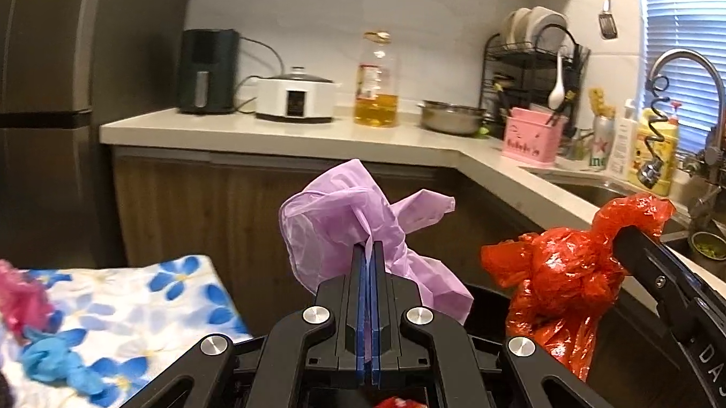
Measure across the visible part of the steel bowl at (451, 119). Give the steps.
Actual size ≈ 23.3 cm
Edge pixels: (421, 114), (481, 123)
Size in pixels = sqrt((481 - 421)^2 + (123 - 114)^2) = 61 px
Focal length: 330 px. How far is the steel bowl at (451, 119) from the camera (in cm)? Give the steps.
Distance from the camera = focal length * actual size / size in pixels = 330 * 23.3 / 61 = 126.0 cm
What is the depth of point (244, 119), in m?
0.948
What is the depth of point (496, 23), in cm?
132.6
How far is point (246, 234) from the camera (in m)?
0.823
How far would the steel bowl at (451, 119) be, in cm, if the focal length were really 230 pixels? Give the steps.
Distance from the camera = focal length * actual size / size in pixels = 230 * 23.3 / 61 = 87.9 cm
